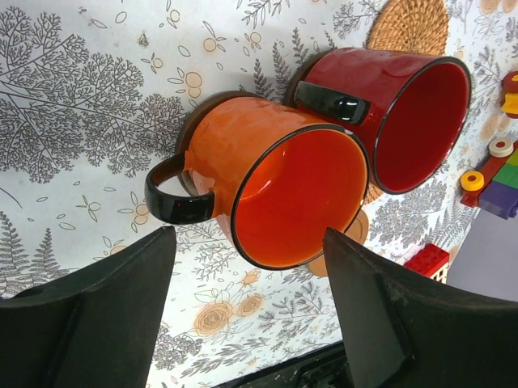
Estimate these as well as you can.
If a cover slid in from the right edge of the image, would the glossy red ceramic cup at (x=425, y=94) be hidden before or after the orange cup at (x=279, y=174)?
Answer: Before
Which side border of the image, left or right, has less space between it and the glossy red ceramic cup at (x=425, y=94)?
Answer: Right
